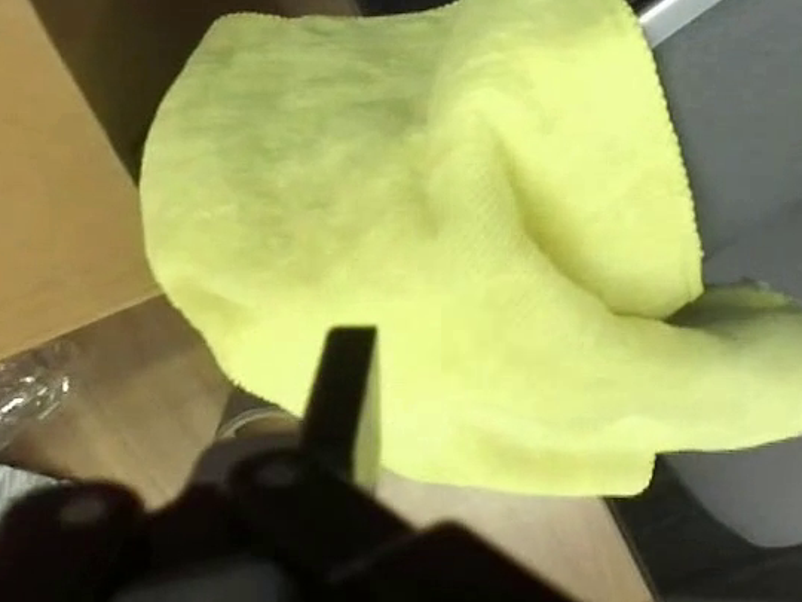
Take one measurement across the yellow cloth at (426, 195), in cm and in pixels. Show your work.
Actual size ≈ 18.1 cm
Endpoints: (314, 18), (616, 494)
Size in pixels = √((616 − 314)² + (494 − 18)²) = 564 px
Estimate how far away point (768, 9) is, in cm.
23.9
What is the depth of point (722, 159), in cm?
25.6
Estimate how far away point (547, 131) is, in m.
0.240
